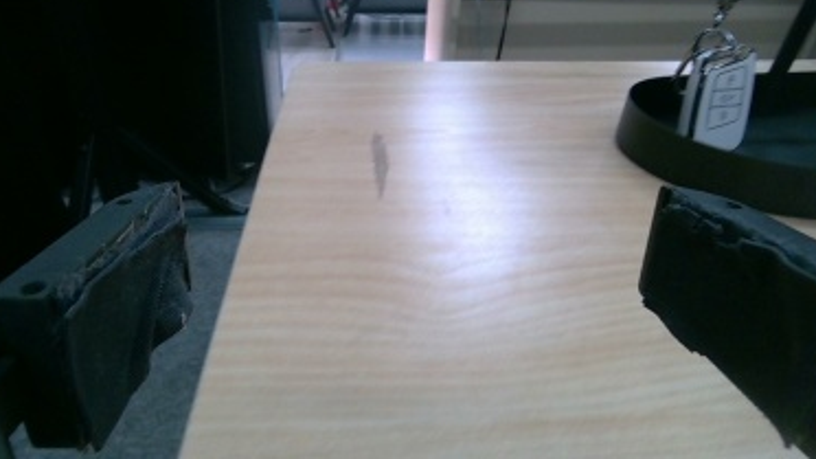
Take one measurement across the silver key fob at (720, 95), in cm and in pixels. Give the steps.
Actual span ≈ 4.0 cm
Edge pixels: (685, 88), (749, 101)
Span in pixels = √((749 − 685)² + (101 − 88)²) = 65 px
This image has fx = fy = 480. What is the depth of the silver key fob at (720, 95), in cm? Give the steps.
Depth = focal length × actual span ÷ span in pixels = 480 × 4.0 ÷ 65 = 29.5 cm
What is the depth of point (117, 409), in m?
0.069
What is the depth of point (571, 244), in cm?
23.2
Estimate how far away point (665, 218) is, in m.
0.086
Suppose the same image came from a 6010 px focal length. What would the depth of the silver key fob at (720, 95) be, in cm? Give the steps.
Depth = focal length × actual span ÷ span in pixels = 6010 × 4.0 ÷ 65 = 369.8 cm
